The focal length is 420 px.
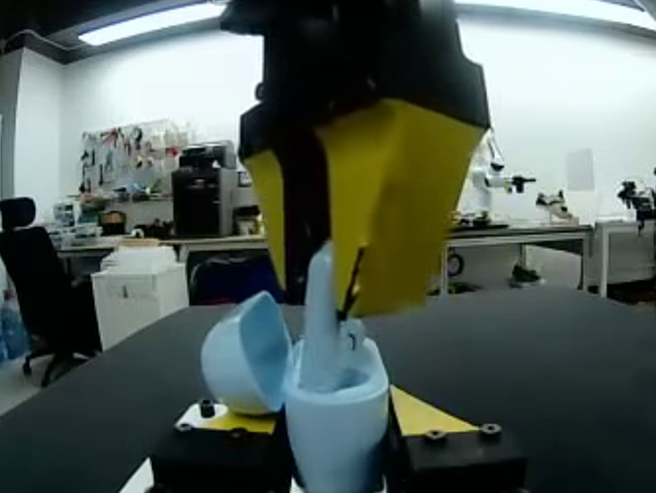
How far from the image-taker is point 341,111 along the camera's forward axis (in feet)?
0.216

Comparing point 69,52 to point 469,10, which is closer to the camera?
point 469,10

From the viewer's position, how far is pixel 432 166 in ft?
0.215

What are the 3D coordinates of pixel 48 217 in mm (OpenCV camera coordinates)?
(-2561, -240, 3176)

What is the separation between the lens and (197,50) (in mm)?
3126

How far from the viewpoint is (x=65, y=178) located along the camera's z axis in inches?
130.76

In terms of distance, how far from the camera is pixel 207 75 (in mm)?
3125

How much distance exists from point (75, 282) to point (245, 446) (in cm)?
246.8

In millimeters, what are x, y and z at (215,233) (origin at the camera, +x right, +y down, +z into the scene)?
(-748, -83, 2703)

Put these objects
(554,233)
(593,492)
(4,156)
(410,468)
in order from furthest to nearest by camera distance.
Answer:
(4,156)
(554,233)
(593,492)
(410,468)

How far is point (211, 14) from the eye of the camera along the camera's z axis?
2760mm

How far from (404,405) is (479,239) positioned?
212.4 centimetres

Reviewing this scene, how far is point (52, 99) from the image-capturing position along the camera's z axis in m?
3.170

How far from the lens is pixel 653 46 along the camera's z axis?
2.669 meters

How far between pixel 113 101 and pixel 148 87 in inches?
15.36

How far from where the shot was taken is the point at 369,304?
0.072 m

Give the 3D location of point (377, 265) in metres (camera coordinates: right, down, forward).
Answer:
(0.008, 0.003, 0.069)

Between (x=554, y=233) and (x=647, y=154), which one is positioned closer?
(x=554, y=233)

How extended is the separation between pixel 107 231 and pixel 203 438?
3508mm

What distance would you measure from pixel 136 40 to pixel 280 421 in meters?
4.032

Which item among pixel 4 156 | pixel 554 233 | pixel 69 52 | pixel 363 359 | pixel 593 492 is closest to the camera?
pixel 363 359

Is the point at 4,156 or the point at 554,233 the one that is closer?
the point at 554,233

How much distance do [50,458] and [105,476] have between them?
0.172 feet
